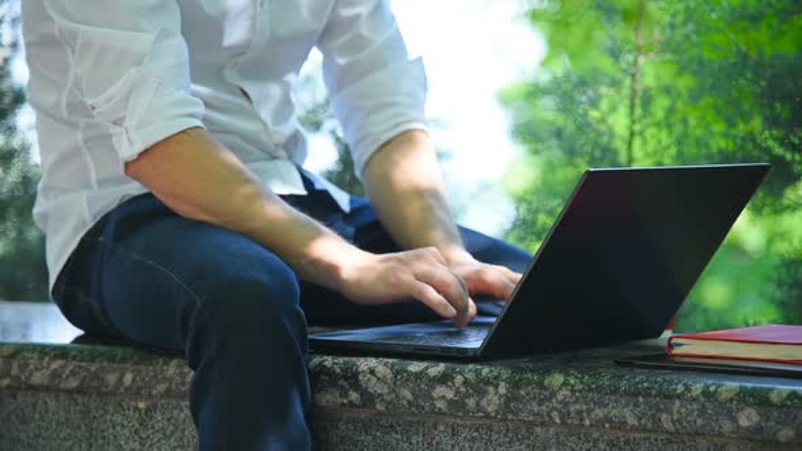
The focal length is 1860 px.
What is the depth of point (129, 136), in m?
2.09
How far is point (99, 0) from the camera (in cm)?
214.9
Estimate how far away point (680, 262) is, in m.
2.04
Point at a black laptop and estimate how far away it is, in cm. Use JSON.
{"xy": [596, 269], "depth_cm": 192.5}
